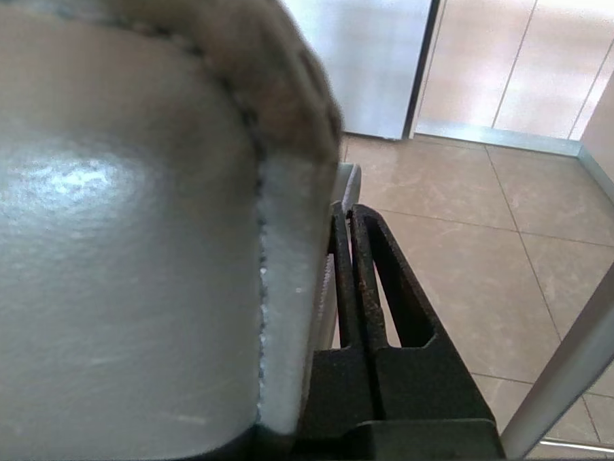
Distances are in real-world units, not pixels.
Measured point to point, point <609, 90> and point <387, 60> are 0.86 m apart.
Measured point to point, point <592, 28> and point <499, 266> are 0.99 m apart.
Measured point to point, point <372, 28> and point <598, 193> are 1.03 m apart.
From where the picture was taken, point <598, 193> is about 1.58 m away.
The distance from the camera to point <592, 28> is 1.52 m.
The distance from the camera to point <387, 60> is 1.68 m.
